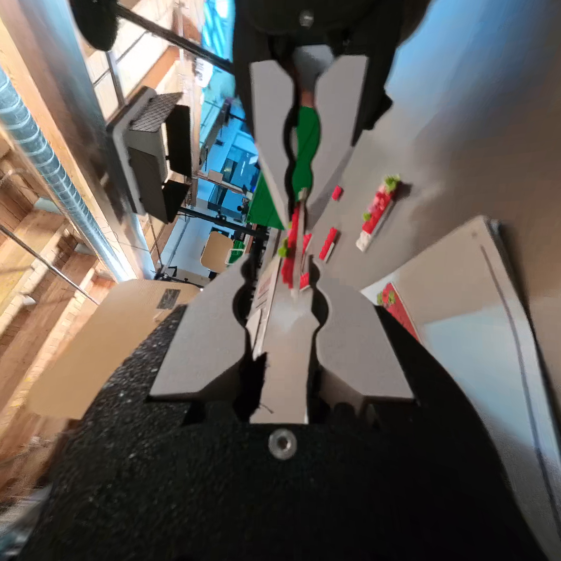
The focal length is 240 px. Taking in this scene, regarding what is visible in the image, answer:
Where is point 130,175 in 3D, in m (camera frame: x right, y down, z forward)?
(-0.372, -0.260, 0.584)

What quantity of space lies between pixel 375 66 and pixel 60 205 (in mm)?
3522

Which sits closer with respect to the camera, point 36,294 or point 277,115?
point 277,115

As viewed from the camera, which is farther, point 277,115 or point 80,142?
point 80,142

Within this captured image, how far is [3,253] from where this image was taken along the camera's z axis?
2.773 metres

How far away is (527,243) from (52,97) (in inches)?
133.66

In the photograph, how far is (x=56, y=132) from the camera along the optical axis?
92.87 inches

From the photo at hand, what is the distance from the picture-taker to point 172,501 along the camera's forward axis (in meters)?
0.042

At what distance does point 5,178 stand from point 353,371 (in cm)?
410.6

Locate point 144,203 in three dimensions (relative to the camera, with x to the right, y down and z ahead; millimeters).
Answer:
(-385, -218, 666)

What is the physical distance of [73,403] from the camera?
42.7 cm

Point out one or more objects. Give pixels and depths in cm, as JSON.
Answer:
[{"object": "strip", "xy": [291, 252], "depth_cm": 14.7}]

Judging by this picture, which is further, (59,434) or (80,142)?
(59,434)

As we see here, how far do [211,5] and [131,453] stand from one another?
7611 millimetres

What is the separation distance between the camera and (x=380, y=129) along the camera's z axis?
0.266 metres

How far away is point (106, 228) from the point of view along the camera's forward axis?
3.781 m

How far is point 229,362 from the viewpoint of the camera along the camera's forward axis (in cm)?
7.1

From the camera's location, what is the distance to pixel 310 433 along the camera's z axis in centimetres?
5.1
